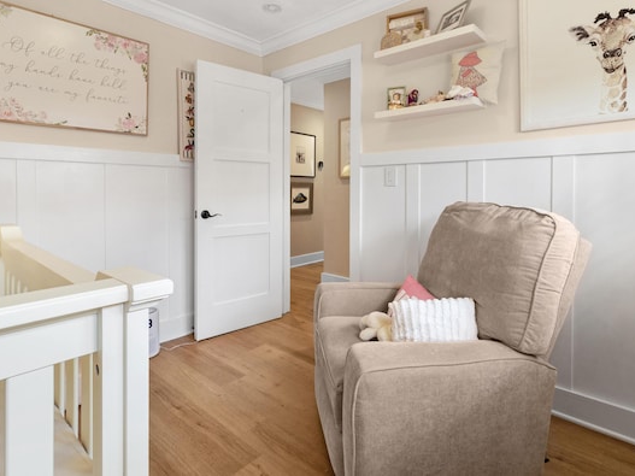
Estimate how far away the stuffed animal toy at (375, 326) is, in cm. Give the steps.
Opposite edges: (359, 326), (392, 326)
Physical size ≈ 12.7 cm
Apparent size = 392 - 359 = 33 px
Focal length ≈ 380 px
Depth = focal length × physical size / apparent size = 380 × 12.7 / 33 = 146.2 cm
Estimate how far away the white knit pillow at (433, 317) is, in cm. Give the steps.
Opposite edges: (392, 321), (476, 320)
Physical size ≈ 29.6 cm
Apparent size = √((476 - 392)² + (321 - 320)²) = 84 px
Depth = focal length × physical size / apparent size = 380 × 29.6 / 84 = 133.9 cm
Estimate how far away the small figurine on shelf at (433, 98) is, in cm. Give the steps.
Opposite edges: (419, 103), (445, 97)
Physical size ≈ 15.0 cm
Apparent size = √((445 - 419)² + (103 - 97)²) = 27 px
Depth = focal length × physical size / apparent size = 380 × 15.0 / 27 = 211.1 cm
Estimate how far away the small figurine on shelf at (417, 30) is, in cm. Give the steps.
Opposite edges: (404, 34), (430, 34)
Physical size ≈ 14.8 cm
Apparent size = 430 - 404 = 26 px
Depth = focal length × physical size / apparent size = 380 × 14.8 / 26 = 216.3 cm
